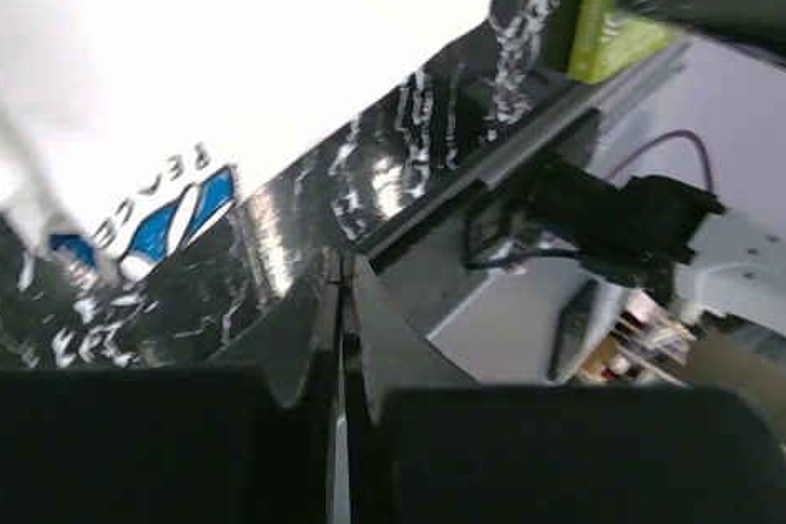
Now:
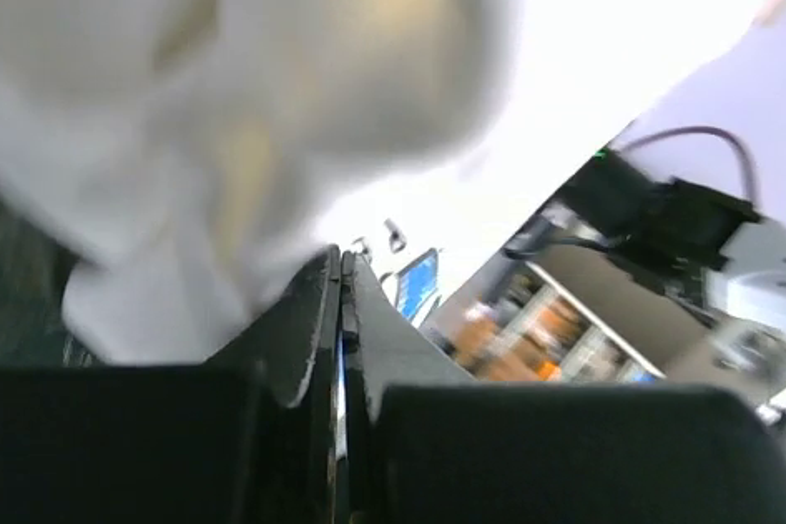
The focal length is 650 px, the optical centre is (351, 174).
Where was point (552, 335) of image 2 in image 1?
hidden
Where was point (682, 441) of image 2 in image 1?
on the gripper
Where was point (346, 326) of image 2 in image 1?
on the gripper
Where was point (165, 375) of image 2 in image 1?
on the gripper
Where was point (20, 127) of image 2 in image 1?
out of view
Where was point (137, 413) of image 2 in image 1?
on the gripper
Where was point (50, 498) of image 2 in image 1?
on the gripper
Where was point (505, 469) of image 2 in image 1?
on the gripper
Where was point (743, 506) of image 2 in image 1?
on the gripper
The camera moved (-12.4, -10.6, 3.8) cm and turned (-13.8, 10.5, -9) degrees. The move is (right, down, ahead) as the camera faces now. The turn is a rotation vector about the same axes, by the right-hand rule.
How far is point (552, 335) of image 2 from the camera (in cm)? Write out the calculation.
In image 1: hidden, so can't triangulate
Depth ≈ 401.8 cm
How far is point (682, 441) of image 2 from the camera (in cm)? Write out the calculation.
In image 1: it moves with the camera, so can't triangulate
Depth ≈ 3.1 cm
